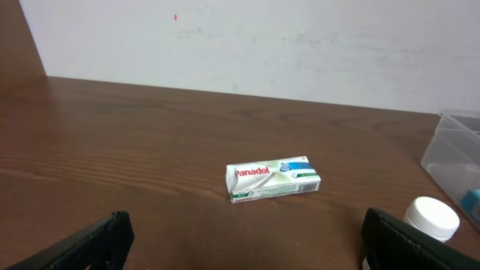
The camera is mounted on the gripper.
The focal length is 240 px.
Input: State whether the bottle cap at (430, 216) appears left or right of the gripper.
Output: Right for the bottle cap at (430, 216).
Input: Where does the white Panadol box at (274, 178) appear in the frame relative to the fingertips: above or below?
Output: The white Panadol box at (274, 178) appears above the fingertips in the frame.
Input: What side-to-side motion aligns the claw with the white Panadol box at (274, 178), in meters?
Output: From here, 0.042 meters right.
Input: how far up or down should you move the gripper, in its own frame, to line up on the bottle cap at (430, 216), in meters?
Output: Move 0.058 meters down.
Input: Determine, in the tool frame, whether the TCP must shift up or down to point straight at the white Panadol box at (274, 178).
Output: Move the gripper down.
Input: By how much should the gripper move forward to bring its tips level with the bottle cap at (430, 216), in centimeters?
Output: Looks like 6.1 centimeters.
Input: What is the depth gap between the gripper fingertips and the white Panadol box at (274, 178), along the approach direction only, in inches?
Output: Still 7.5 inches.
